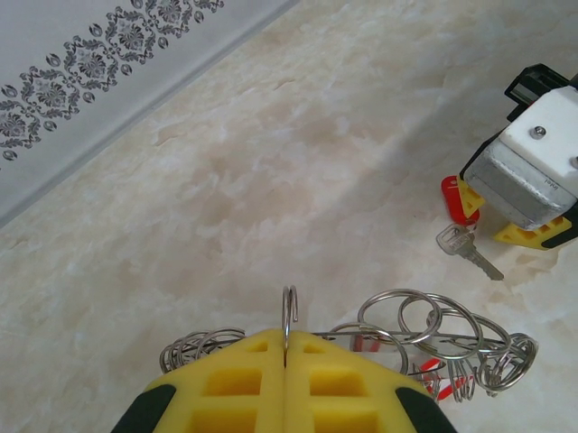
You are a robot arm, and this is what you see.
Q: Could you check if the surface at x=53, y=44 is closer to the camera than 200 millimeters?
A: Nope
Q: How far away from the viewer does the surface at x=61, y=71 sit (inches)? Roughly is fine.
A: 16 inches
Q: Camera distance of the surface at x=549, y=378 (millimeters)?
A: 220 millimeters
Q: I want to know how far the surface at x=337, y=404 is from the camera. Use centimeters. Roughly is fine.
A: 6 centimeters
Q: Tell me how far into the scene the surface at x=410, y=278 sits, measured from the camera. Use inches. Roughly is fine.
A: 11 inches
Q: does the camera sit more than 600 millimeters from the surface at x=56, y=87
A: Nope
